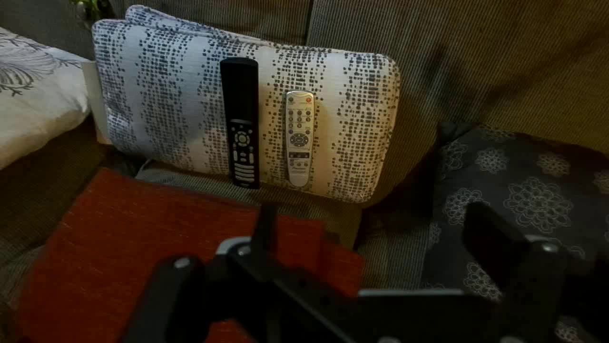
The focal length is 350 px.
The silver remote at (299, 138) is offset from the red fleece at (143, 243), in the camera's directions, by 24.8 centimeters right, 16.9 centimeters up and 2.3 centimeters forward.
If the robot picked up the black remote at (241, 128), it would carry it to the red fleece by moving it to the left in the frame.
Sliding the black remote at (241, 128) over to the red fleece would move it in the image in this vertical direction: down.
